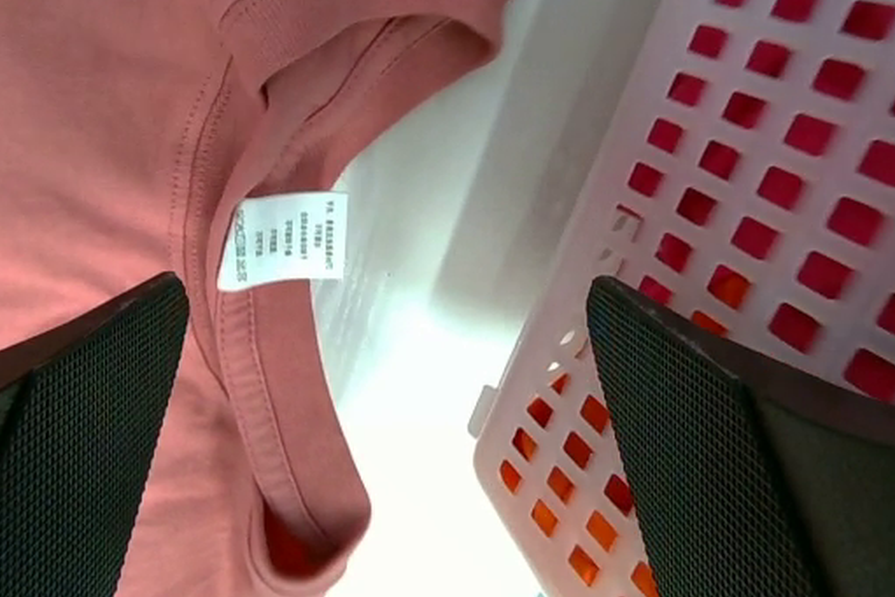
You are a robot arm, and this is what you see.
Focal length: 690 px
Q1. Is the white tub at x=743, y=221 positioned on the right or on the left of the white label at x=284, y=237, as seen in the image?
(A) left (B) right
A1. B

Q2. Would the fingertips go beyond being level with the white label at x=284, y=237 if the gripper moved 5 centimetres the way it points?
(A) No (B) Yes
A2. B

